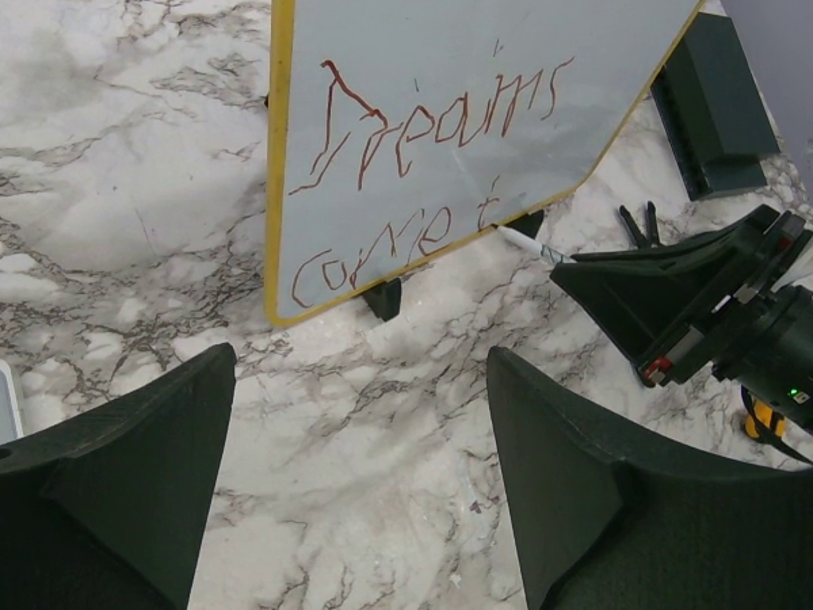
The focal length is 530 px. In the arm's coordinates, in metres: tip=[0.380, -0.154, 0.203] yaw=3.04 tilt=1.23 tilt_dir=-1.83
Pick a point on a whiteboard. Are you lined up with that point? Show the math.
Whiteboard: at (450, 94)
Where the gripper would land, going straight down: (243, 414)
Offset right in the picture ≈ 0.057 m
Offset up in the picture ≈ 0.132 m
Picture right, in the arm's axes = (cos(yaw), sin(yaw)) = (cos(3.04), sin(3.04)) = (-0.995, 0.101)
Picture up, in the arm's axes = (-sin(yaw), cos(yaw)) = (-0.101, -0.995)
Move = offset right * picture right + offset up * picture up = 0.057 * (-0.995, 0.101) + 0.132 * (-0.101, -0.995) = (-0.070, -0.126) m
Target = tip + move = (0.380, -0.154) + (-0.070, -0.126) = (0.310, -0.280) m
Distance to move = sqrt((-0.070)^2 + (-0.126)^2) = 0.144 m
Lined up (within 0.02 m)? 0.144 >= 0.02, so no
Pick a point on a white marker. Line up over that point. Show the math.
White marker: at (549, 256)
Where the gripper would land, going straight down: (243, 414)
Offset right in the picture ≈ 0.184 m
Offset up in the picture ≈ 0.105 m
Picture right, in the arm's axes = (cos(yaw), sin(yaw)) = (cos(3.04), sin(3.04)) = (-0.995, 0.101)
Picture up, in the arm's axes = (-sin(yaw), cos(yaw)) = (-0.101, -0.995)
Move = offset right * picture right + offset up * picture up = 0.184 * (-0.995, 0.101) + 0.105 * (-0.101, -0.995) = (-0.194, -0.086) m
Target = tip + move = (0.380, -0.154) + (-0.194, -0.086) = (0.186, -0.240) m
Distance to move = sqrt((-0.194)^2 + (-0.086)^2) = 0.212 m
Lined up before the move (within 0.02 m)? 0.212 >= 0.02, so no
